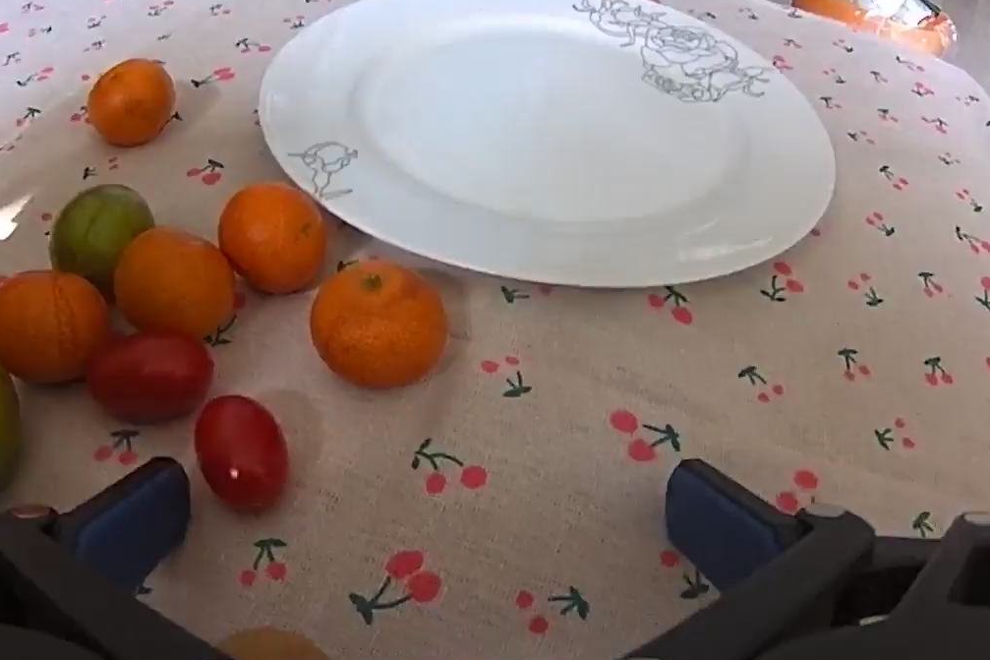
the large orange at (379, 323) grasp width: 32 millimeters.
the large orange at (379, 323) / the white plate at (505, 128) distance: 115 millimeters.
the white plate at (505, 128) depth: 247 millimeters.
